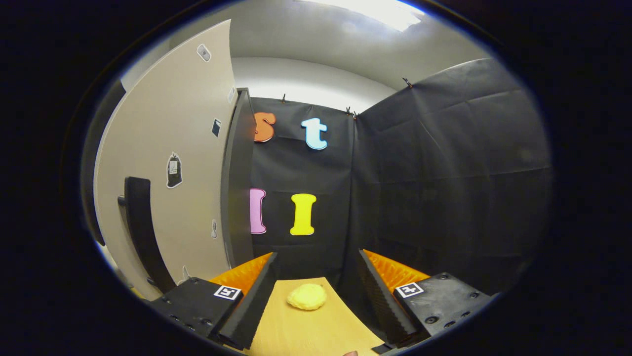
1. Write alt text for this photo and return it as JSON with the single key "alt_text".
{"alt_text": "Fisheye view from a gripper with two orange-and-black fingers above a light wooden surface, with dark fabric and colourful letter shapes hanging behind."}
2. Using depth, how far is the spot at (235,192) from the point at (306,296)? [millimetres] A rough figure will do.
Around 521 millimetres.
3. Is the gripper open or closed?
It is open.
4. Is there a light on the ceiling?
Yes, there is.
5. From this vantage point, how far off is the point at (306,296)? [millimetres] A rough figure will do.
Around 473 millimetres.
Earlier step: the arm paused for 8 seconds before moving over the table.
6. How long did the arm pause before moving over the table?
The arm paused for 8 seconds.
